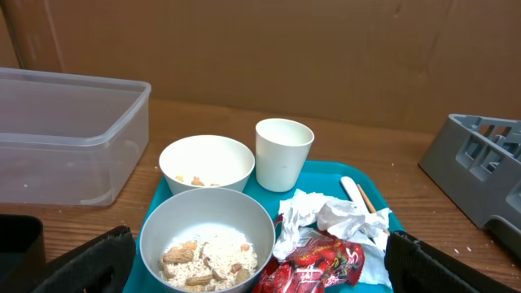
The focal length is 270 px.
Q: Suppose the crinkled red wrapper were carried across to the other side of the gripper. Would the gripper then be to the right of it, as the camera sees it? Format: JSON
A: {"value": "yes"}
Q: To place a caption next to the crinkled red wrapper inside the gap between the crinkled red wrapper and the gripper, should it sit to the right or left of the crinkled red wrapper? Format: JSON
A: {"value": "left"}
